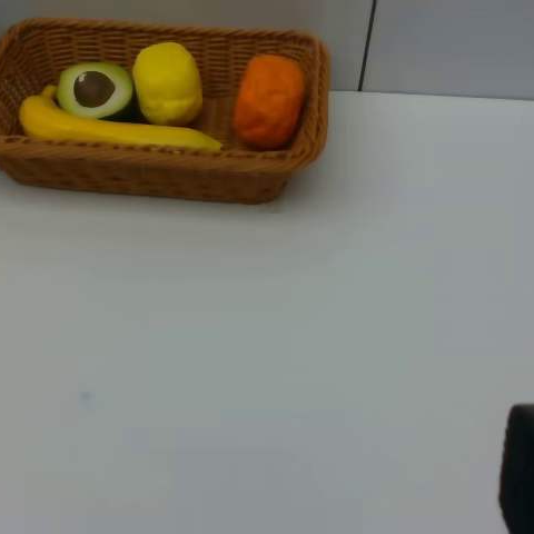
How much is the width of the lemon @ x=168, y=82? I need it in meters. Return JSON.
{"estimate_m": 0.057}
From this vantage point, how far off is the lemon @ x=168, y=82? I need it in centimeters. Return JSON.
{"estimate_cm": 55.6}
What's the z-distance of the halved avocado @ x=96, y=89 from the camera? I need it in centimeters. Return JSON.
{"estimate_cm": 57.1}
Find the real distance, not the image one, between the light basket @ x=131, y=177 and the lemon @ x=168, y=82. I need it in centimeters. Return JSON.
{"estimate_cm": 8.7}
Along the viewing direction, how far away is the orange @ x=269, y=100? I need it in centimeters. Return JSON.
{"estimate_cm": 53.4}
